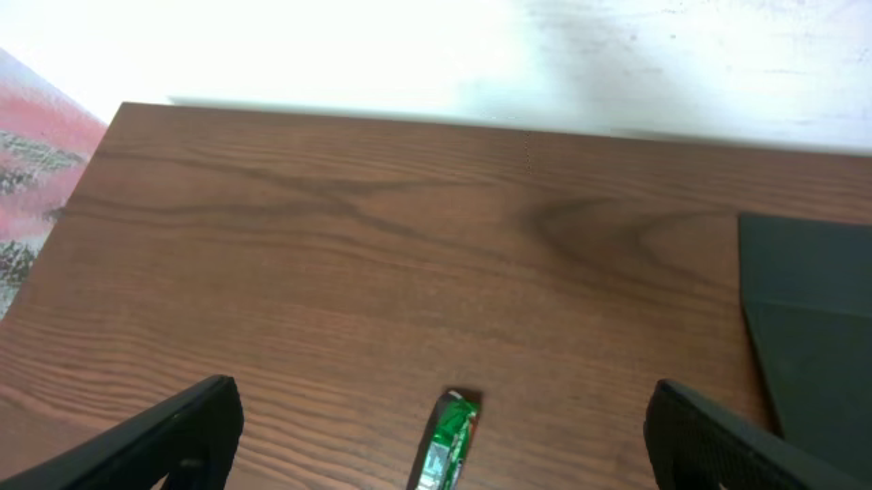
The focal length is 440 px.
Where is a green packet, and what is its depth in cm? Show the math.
Location: (446, 440)
Endpoints: (422, 437), (466, 451)
Span in pixels = sqrt((466 - 422)^2 + (451 - 437)^2) = 46 px
True span ≈ 3.5 cm
Depth = focal length * true span / span in pixels = 440 * 3.5 / 46 = 33.5 cm
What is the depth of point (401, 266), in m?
0.41
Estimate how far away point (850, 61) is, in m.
0.33
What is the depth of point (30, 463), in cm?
39.2
